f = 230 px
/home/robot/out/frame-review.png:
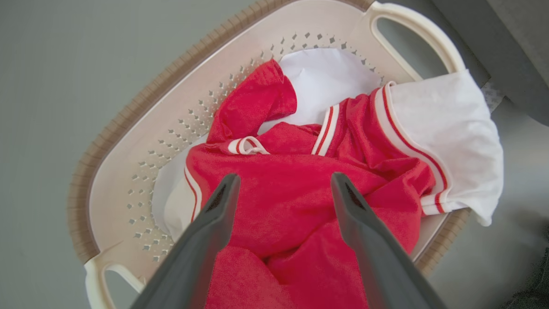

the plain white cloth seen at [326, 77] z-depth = 26 centimetres.
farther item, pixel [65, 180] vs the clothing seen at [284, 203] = Pixel [65, 180].
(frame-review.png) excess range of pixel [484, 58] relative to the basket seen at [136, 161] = 9 centimetres.
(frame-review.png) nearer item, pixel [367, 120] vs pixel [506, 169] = Pixel [367, 120].
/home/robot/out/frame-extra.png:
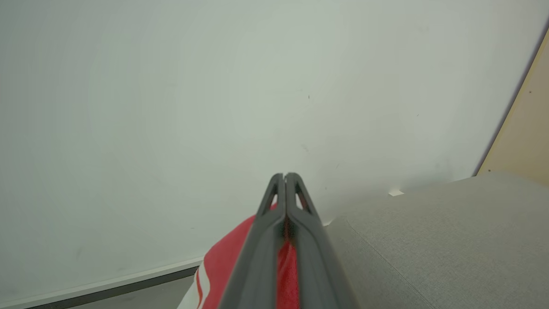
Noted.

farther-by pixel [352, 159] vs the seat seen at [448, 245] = 38 centimetres.
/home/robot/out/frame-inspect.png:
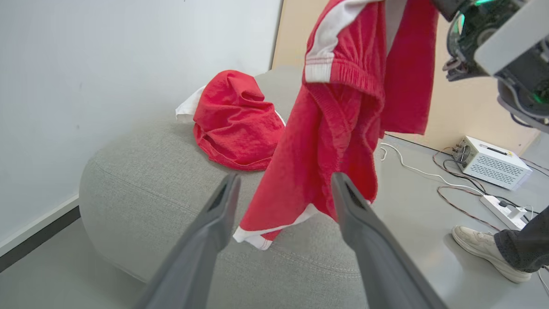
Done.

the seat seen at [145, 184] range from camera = 36 centimetres.
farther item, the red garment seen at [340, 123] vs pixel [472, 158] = Pixel [472, 158].
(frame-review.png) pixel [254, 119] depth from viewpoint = 24 centimetres.
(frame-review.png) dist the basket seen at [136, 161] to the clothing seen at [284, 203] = 14 centimetres.
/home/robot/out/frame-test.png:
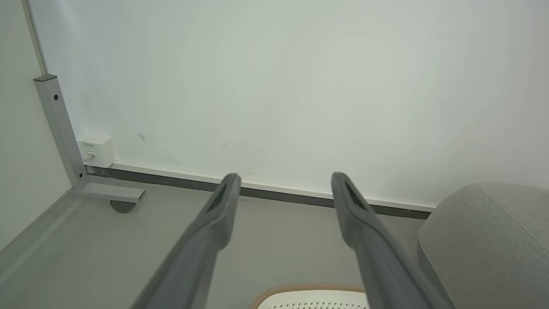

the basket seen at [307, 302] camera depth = 44 centimetres.
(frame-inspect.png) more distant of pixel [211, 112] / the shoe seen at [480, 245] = The shoe seen at [480, 245].
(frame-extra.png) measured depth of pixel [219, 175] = 66 centimetres.
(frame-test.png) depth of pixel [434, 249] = 56 centimetres.
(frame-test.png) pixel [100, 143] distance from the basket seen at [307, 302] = 74 centimetres.
